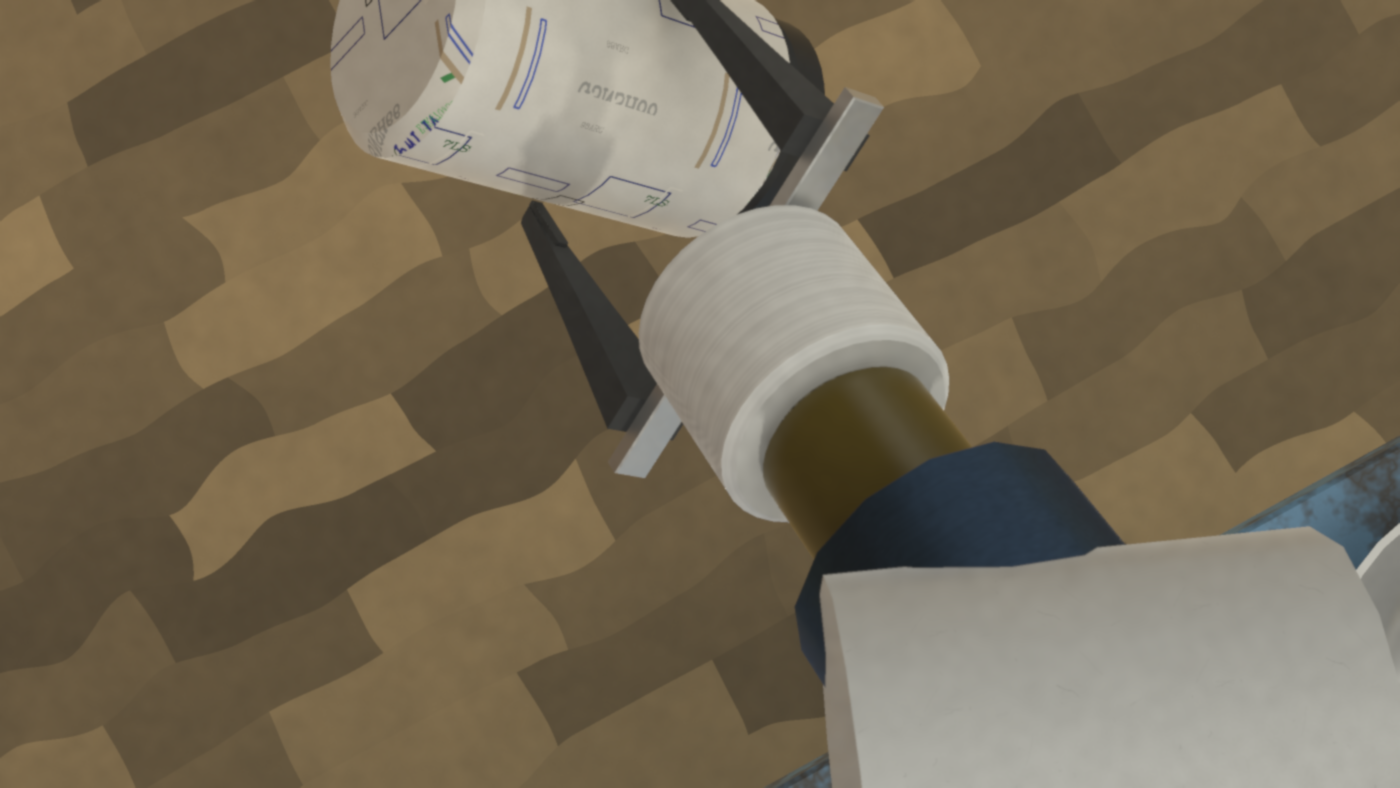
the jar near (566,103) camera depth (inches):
24
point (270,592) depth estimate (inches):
57
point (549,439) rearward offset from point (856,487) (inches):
38
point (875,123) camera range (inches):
59
